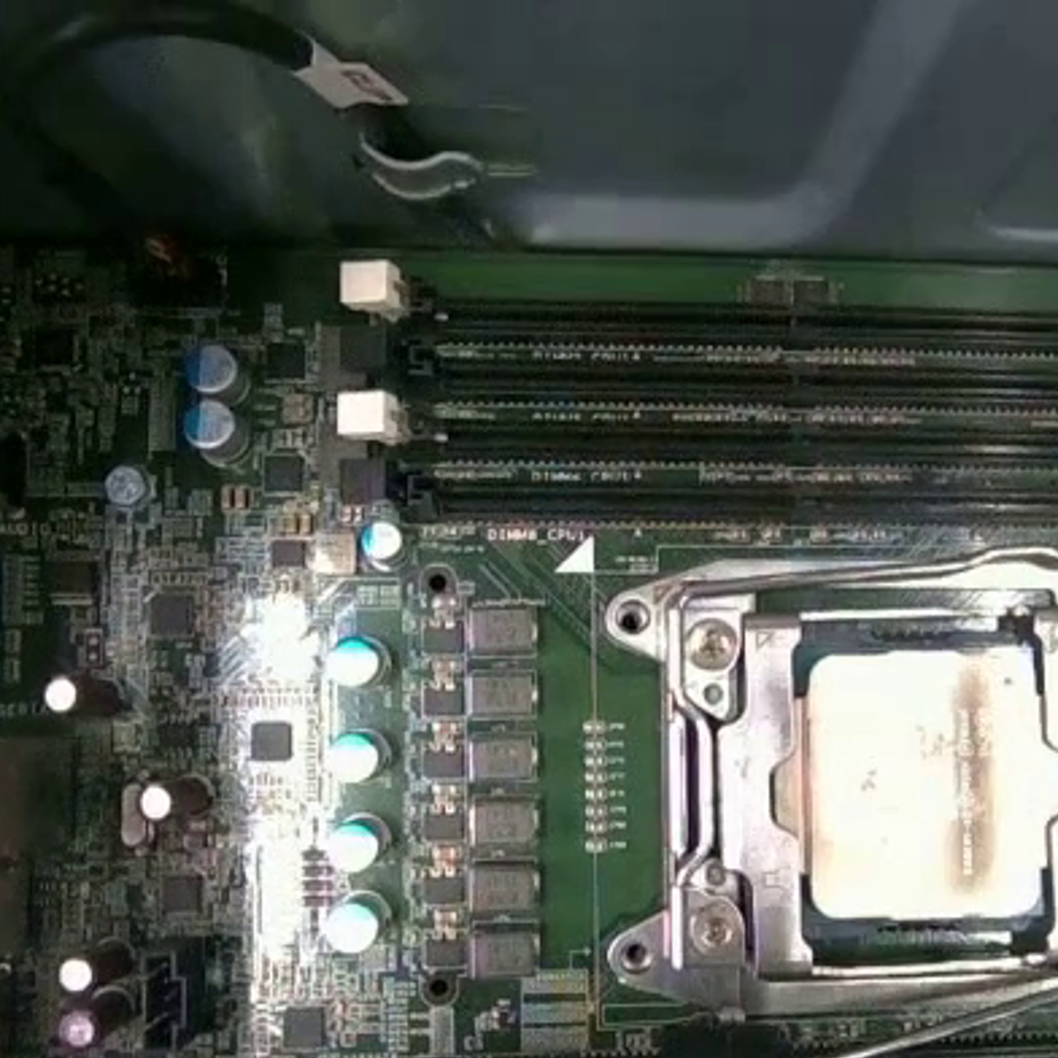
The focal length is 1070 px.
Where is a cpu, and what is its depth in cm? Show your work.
Position in the image: (927, 784)
Edge pixels: (932, 649), (932, 921)
Span in pixels = 921 - 649 = 272 px
Actual span ≈ 4.5 cm
Distance = focal length * actual span / span in pixels = 1070 * 4.5 / 272 = 17.7 cm
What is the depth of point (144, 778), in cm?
17.4
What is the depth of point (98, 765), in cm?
17.4
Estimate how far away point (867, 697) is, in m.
0.177
